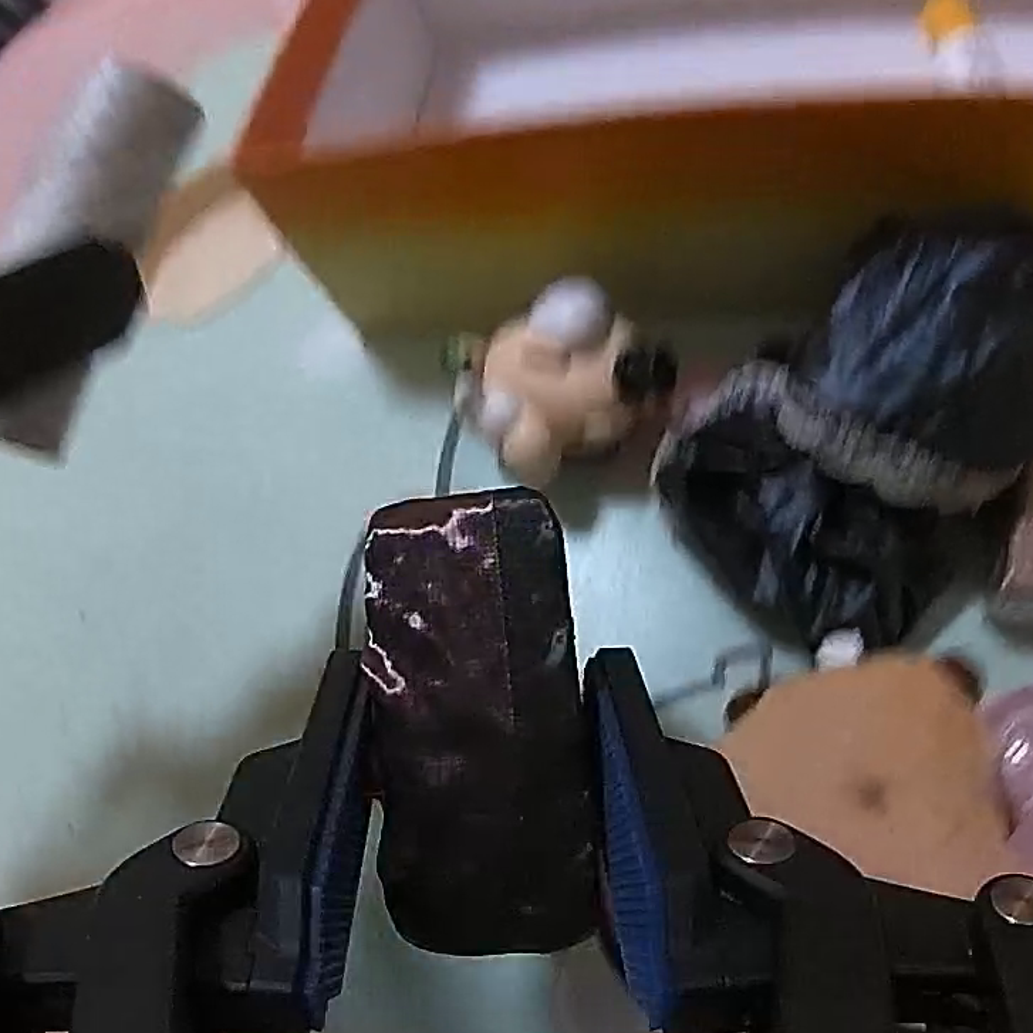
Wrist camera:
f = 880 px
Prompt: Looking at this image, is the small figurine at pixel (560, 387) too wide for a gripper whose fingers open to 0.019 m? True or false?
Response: true

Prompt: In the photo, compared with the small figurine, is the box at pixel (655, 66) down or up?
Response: up

